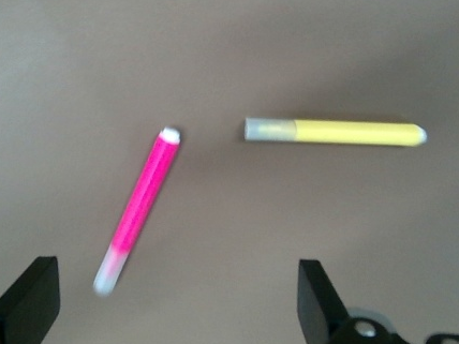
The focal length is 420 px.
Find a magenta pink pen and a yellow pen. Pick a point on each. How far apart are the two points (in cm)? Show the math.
Magenta pink pen: at (166, 146), depth ≈ 29.1 cm
Yellow pen: at (258, 130), depth ≈ 29.5 cm
Gap in the image plane ≈ 6.6 cm
Depth gap = 29.5 - 29.1 = 0.4 cm
Distance = √(gap in the image plane² + depth gap²) = √(6.6² + 0.4²) = 6.6 cm
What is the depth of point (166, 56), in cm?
28.9
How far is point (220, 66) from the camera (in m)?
0.293
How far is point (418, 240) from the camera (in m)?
0.335
